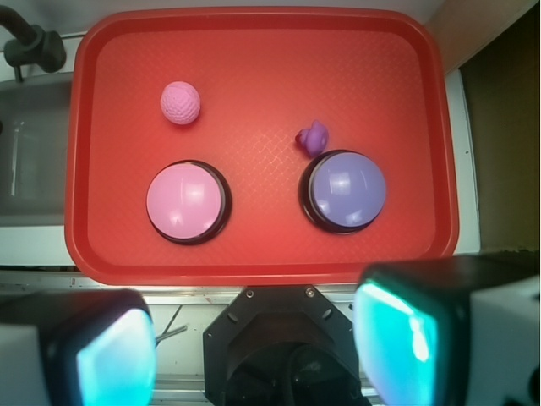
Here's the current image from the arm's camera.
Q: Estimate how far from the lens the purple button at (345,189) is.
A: About 26.1 cm.
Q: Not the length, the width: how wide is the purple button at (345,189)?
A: About 7.4 cm.
